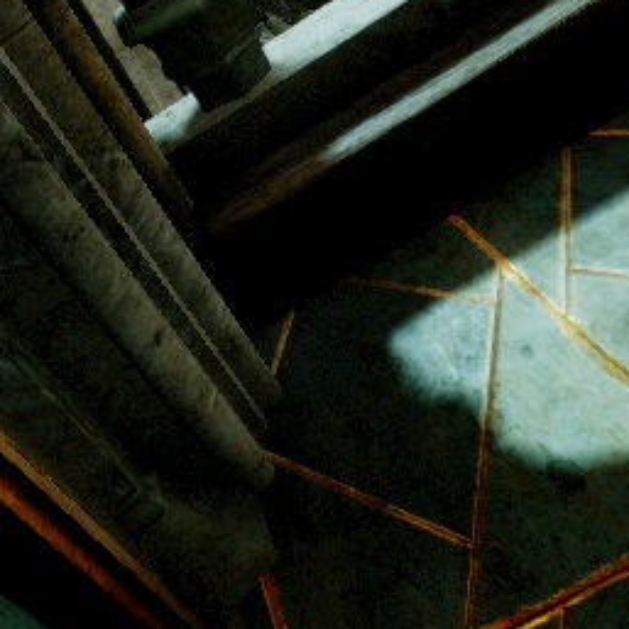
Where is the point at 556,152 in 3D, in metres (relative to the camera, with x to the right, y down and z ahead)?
(0.47, -0.30, 1.64)

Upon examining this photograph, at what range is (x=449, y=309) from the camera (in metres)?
1.42

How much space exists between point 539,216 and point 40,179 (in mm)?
924

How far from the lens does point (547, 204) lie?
60.2 inches

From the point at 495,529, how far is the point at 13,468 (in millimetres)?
620

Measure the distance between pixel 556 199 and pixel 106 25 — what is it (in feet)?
9.95

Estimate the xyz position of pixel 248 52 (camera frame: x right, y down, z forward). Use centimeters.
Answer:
(-14, -50, 165)

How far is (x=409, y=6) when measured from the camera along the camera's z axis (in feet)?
5.34

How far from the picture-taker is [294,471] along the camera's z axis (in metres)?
1.28

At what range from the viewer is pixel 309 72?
163cm

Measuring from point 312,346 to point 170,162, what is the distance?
0.47 metres

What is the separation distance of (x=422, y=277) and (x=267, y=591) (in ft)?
2.25

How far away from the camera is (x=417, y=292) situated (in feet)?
4.92

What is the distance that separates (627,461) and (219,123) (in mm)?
1014

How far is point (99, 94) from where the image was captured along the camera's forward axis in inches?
58.5

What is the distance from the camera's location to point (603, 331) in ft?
4.02

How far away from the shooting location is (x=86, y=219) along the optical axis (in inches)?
40.1

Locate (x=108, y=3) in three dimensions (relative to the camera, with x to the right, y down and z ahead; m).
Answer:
(-1.13, -1.65, 4.53)
